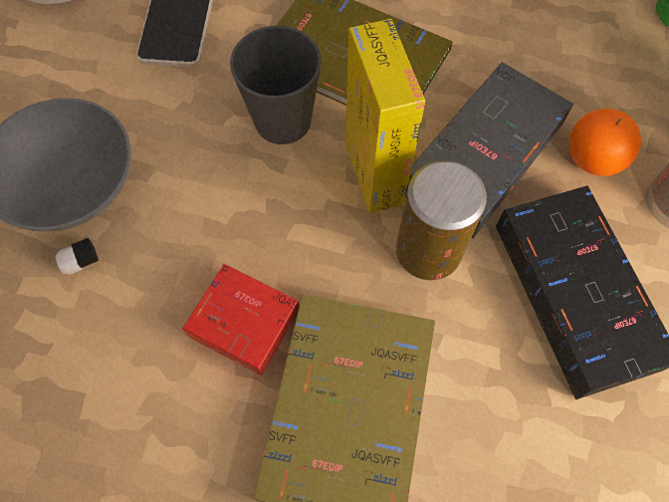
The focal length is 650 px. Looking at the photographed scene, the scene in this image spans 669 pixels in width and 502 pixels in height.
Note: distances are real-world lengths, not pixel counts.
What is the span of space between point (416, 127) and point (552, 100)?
8.45 inches

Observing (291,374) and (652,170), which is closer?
(291,374)

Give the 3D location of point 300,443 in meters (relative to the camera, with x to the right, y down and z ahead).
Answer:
(-0.029, 0.163, 0.553)

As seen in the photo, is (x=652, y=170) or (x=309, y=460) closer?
(x=309, y=460)

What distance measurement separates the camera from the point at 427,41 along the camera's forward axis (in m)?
0.747

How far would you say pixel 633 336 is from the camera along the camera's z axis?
580mm

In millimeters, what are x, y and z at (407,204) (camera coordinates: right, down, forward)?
(62, -39, 552)

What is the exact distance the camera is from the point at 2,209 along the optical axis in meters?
0.640

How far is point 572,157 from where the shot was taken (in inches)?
26.62

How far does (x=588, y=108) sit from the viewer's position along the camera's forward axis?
0.726 m

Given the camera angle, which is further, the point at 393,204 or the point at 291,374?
the point at 393,204

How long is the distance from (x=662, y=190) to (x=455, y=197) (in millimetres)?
247

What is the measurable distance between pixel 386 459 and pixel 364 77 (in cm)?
31.8

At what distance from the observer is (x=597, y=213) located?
2.064 feet

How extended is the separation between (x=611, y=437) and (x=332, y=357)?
0.259 metres

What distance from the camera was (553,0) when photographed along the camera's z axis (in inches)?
31.10

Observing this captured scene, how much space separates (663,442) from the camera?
1.903 ft

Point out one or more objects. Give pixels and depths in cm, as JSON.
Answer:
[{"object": "bowl", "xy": [53, 164], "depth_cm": 69.2}, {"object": "box", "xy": [381, 114], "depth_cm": 51.6}, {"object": "cup", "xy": [278, 74], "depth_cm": 69.7}]
